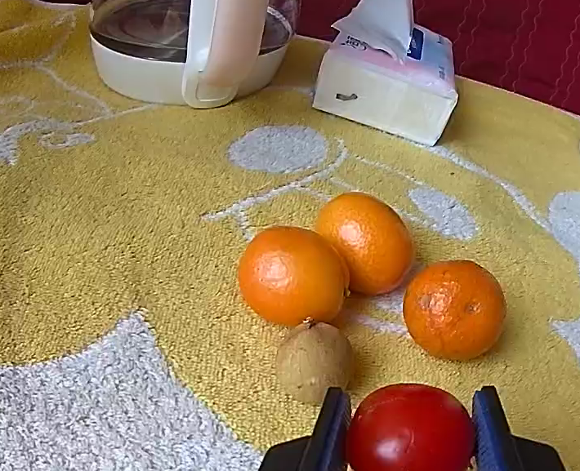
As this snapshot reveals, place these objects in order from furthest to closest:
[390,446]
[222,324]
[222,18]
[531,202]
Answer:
[531,202]
[222,18]
[222,324]
[390,446]

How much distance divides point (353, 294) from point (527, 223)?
136 mm

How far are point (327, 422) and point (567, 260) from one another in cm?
21.7

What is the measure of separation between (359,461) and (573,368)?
0.15m

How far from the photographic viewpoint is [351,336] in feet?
0.65

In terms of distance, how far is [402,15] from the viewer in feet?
1.21

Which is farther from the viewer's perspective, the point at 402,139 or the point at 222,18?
the point at 402,139

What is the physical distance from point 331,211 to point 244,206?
5.1 cm

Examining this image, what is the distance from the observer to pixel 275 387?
0.17 m

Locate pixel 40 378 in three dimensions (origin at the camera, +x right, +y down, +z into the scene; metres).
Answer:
(-0.091, 0.047, 0.157)

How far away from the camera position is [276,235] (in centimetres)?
18.8

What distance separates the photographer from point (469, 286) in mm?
180

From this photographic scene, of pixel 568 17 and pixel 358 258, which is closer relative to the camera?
pixel 358 258

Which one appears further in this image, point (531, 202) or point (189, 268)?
point (531, 202)

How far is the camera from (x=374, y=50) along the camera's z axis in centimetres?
32.2

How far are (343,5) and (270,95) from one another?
53.7 cm

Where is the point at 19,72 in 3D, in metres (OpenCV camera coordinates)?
(-0.206, -0.120, 0.319)

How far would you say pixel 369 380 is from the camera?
181 mm

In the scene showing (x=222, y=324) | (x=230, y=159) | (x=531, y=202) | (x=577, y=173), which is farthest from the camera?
(x=577, y=173)

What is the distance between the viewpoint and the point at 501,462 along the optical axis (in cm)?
7.9

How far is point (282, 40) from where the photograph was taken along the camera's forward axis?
1.109ft

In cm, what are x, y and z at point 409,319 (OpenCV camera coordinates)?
(4.6, 3.2, 18.7)

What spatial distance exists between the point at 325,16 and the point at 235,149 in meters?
0.62
